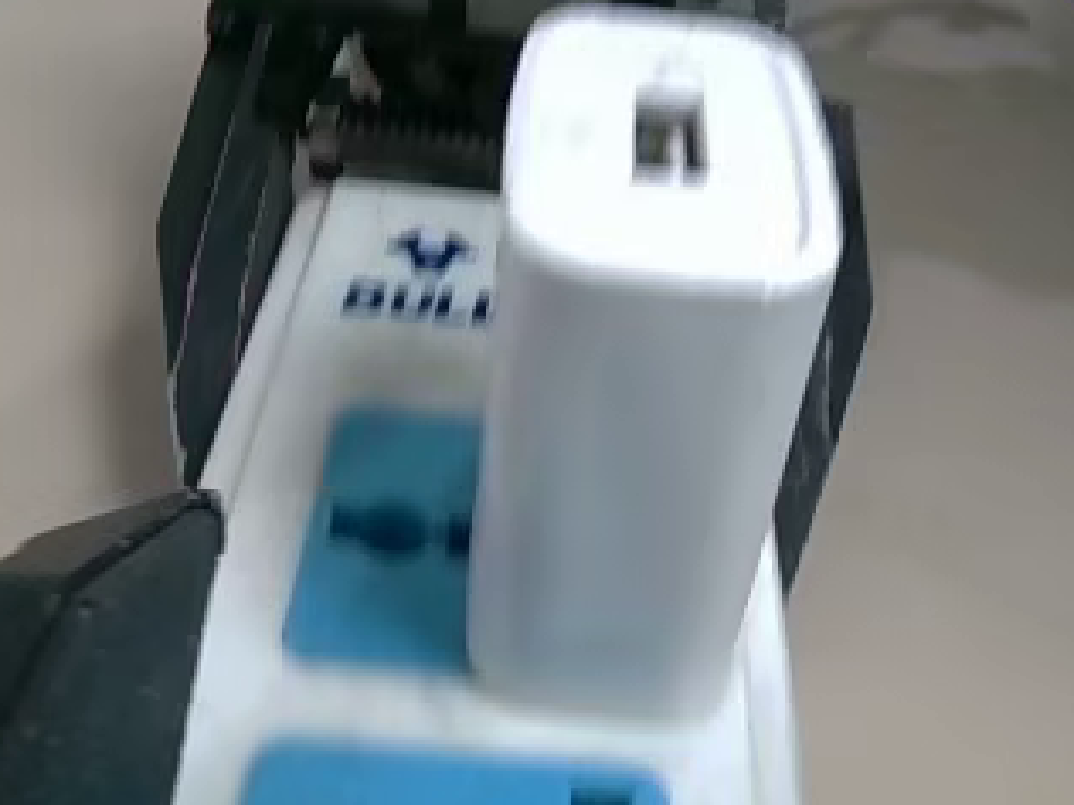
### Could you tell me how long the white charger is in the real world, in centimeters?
5.9 cm

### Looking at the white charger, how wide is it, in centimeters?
2.3 cm

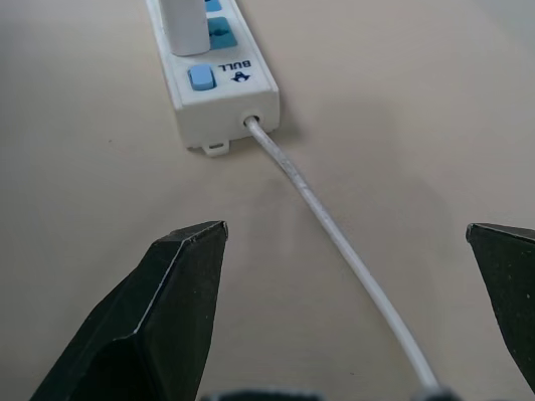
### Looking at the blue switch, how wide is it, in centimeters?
1.4 cm

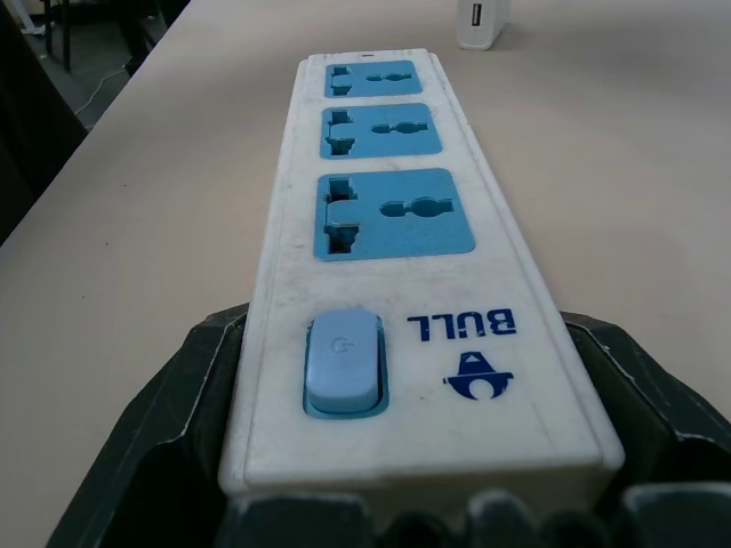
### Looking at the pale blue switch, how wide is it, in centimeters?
1.0 cm

